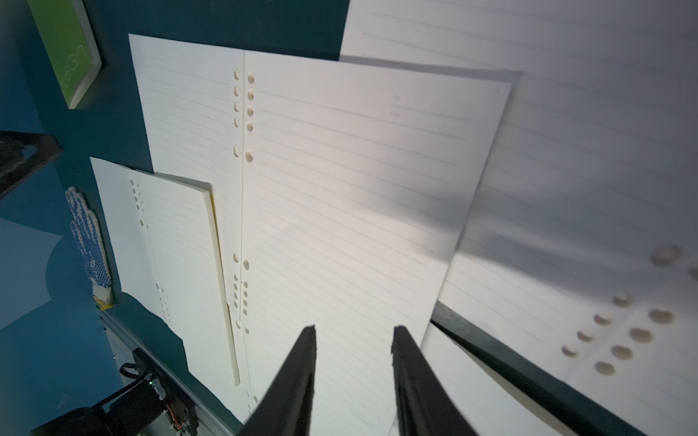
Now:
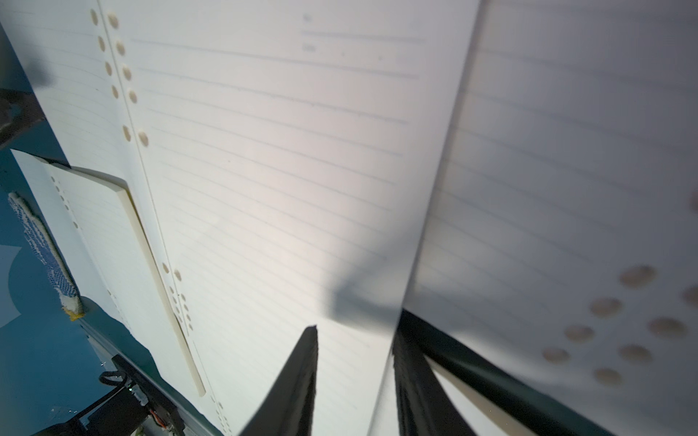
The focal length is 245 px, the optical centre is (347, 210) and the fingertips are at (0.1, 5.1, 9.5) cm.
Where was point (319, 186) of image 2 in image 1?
[388, 199]
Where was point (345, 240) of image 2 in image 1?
[403, 238]
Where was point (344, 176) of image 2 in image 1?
[407, 194]
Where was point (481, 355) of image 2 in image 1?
[507, 345]
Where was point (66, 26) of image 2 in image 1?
[203, 75]
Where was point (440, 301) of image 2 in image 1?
[470, 299]
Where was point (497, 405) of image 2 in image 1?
[520, 389]
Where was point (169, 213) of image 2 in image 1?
[254, 212]
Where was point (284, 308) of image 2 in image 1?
[344, 292]
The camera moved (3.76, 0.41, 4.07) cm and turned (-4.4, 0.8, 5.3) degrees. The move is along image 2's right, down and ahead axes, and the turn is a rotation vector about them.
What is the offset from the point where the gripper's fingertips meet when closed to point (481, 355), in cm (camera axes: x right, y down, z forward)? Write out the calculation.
Match in image 1: (507, 345)
Lens distortion: small, but non-square pixels can throw off triangulation
Estimated depth ≈ 8.2 cm
Right of the camera ≈ 4.5 cm
Down from the camera ≈ 4.6 cm
Offset = (right, down, depth) − fingertips = (4.5, 4.6, 8.2) − (0.1, 5.1, 9.5) = (4.4, -0.5, -1.3) cm
Between the fingers? maybe
